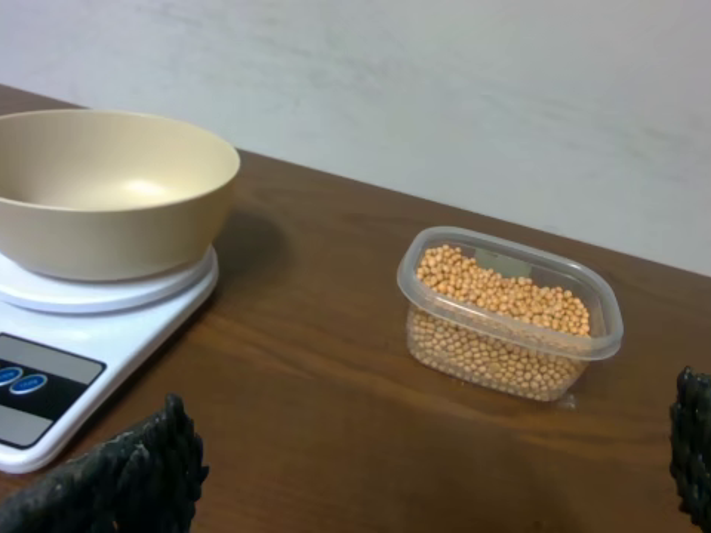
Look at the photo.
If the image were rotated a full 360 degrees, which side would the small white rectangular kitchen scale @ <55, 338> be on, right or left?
left
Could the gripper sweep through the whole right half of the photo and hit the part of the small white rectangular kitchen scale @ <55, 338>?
no
